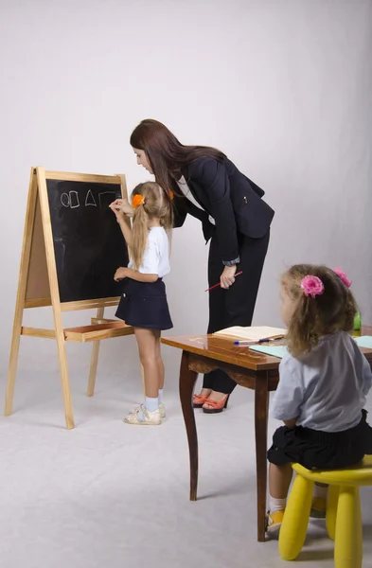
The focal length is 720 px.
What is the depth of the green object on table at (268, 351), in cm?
222.7
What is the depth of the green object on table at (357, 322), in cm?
255.3
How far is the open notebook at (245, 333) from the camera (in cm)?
253.3
